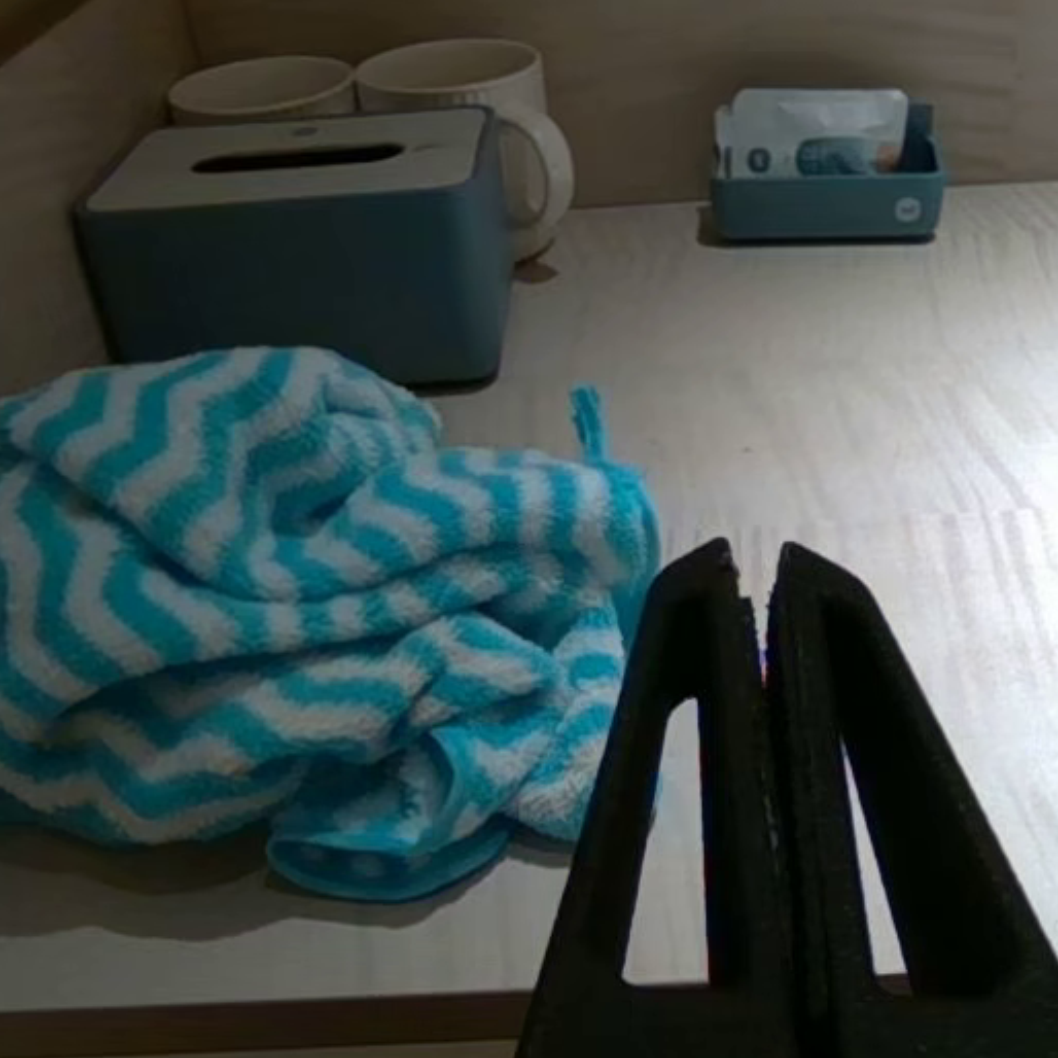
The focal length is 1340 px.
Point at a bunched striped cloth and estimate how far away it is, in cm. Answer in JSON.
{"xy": [237, 602], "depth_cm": 33.1}
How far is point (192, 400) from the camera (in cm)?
33.5
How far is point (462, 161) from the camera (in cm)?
53.5
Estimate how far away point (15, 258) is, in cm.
47.6
